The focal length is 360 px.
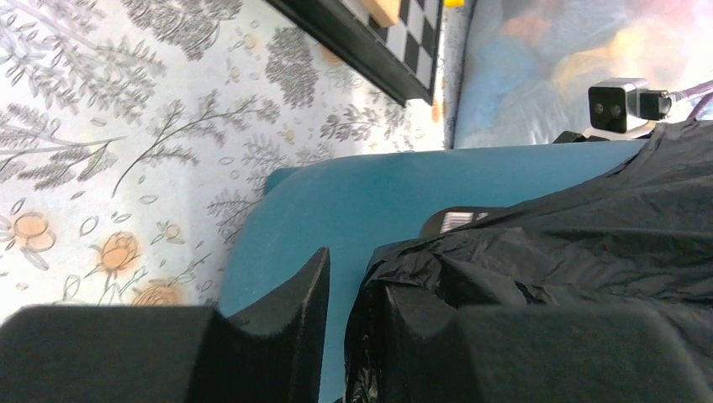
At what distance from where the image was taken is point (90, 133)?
169 mm

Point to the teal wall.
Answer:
(361, 197)

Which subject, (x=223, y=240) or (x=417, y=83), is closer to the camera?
(x=223, y=240)

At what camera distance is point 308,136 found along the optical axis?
30.3cm

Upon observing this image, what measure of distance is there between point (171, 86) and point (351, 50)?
0.562ft

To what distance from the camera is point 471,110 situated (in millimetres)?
570

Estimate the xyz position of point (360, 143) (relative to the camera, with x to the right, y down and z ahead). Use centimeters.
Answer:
(0.2, -6.3, 37.2)

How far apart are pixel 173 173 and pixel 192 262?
0.056 meters

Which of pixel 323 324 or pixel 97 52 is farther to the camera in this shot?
pixel 97 52

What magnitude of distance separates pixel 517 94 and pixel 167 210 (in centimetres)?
48.5

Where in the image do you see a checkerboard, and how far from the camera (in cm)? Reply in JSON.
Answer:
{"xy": [396, 42], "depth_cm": 34.2}

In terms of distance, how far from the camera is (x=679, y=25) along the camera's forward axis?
1.420 feet

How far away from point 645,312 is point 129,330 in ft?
0.160

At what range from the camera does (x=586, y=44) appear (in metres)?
0.467

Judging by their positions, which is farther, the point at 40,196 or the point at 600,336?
the point at 40,196

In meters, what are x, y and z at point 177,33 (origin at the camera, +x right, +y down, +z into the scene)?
(-0.101, -0.096, 0.200)

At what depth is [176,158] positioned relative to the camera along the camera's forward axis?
206 mm

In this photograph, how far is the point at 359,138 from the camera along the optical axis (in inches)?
14.53

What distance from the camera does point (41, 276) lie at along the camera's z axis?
0.158 meters
